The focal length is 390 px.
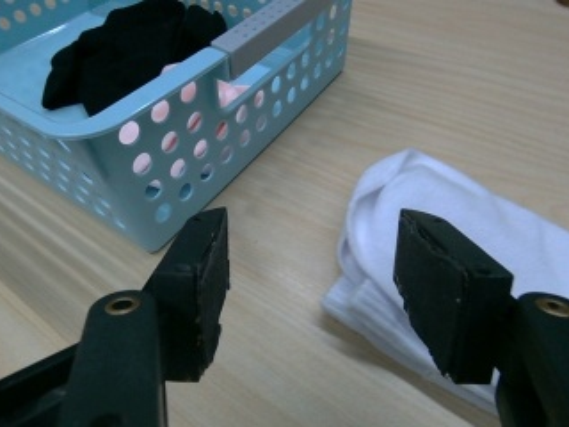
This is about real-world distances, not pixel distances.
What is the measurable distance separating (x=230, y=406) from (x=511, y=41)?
319 millimetres

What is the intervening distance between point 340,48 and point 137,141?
6.65 inches

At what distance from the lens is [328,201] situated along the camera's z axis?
0.670 ft

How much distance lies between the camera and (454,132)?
9.18 inches

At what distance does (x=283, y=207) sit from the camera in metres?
0.203

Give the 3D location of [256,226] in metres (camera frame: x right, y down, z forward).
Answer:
(-0.014, 0.007, 0.196)

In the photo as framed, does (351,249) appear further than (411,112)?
No

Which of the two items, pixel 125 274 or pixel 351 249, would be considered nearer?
pixel 351 249

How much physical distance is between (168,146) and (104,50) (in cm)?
16.4

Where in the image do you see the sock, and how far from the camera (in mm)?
[527, 241], 158 mm

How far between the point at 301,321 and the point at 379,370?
0.036 m

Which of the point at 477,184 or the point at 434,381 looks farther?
the point at 477,184

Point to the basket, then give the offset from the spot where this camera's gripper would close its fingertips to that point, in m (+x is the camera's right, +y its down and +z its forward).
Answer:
(123, 169), offset (-0.067, -0.023, 0.031)

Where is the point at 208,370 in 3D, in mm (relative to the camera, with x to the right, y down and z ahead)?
(-30, 62, 152)

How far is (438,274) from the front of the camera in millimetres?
80

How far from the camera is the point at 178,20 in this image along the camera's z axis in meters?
0.297

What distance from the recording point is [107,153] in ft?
0.436

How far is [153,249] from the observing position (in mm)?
184

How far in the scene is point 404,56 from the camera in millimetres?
290
